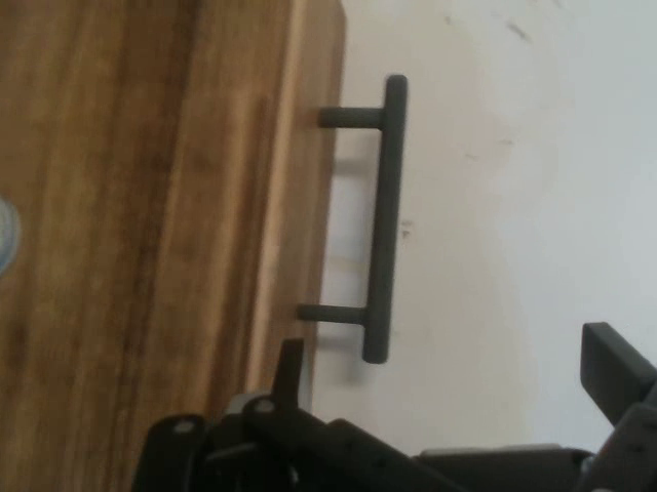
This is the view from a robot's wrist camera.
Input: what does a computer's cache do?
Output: it keeps often-used data close at hand so it can be fetched faster.
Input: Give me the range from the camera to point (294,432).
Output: The z-distance from the camera to point (294,432) is 11.6 centimetres.
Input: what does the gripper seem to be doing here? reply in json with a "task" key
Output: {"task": "reaching towards a handle on a wooden piece, maybe to pull it open"}
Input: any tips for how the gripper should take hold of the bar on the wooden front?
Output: grip around the middle, pull straight out
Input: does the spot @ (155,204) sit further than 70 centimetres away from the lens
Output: Nope
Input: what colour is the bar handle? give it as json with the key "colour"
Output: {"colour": "black"}
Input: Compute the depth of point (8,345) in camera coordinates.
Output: The camera is separated from point (8,345) by 33.7 centimetres.
